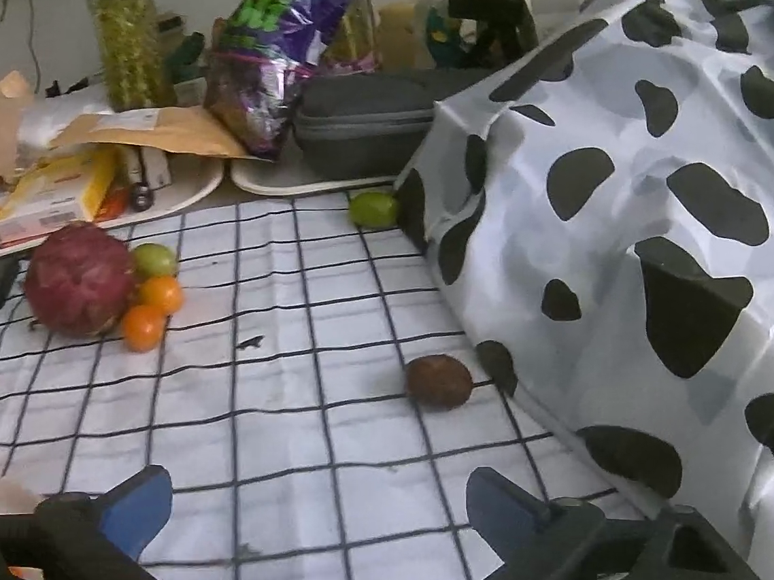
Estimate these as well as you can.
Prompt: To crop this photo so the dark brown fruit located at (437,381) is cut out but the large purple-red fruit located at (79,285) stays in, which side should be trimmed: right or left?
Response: right

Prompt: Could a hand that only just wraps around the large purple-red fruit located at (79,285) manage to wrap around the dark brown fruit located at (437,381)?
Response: yes

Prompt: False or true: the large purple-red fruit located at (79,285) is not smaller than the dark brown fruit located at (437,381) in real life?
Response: true

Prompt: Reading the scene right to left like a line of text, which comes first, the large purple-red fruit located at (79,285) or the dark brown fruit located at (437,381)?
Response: the dark brown fruit

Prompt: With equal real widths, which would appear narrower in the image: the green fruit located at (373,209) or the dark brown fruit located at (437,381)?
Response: the green fruit

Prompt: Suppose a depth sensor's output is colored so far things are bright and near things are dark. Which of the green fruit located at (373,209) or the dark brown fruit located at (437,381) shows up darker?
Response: the dark brown fruit

